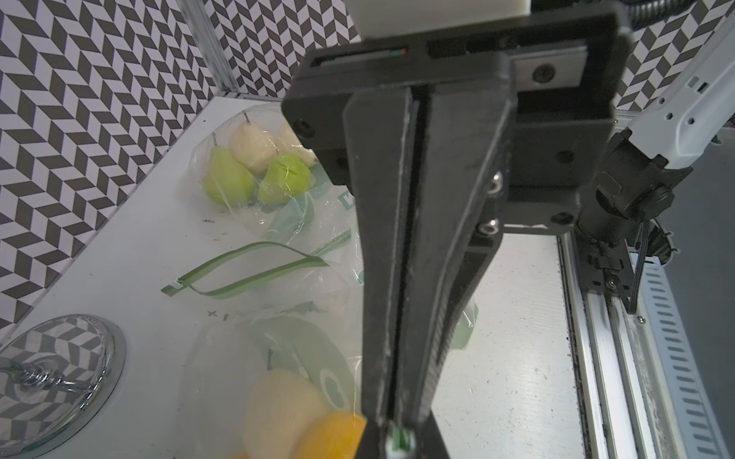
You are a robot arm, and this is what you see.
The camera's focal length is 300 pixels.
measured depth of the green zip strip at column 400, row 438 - 73 millimeters
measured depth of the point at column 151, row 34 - 538 millimeters
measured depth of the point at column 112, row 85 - 488 millimeters
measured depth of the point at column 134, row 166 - 546 millimeters
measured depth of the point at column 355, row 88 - 92 millimeters
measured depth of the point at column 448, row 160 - 77 millimeters
